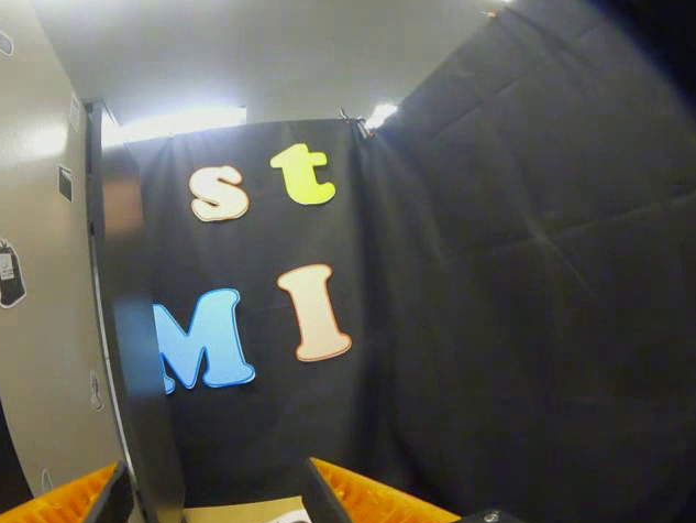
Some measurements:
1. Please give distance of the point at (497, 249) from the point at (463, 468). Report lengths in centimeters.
That's roughly 58.2 centimeters.
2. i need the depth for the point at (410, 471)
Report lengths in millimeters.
It's about 846 millimeters away.
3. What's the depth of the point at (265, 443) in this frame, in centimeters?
Roughly 84.9 centimeters.
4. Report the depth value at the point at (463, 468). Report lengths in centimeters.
70.8 centimeters from the camera.
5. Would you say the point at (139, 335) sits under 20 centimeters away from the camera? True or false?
False.
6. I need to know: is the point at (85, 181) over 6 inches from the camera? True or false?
True.
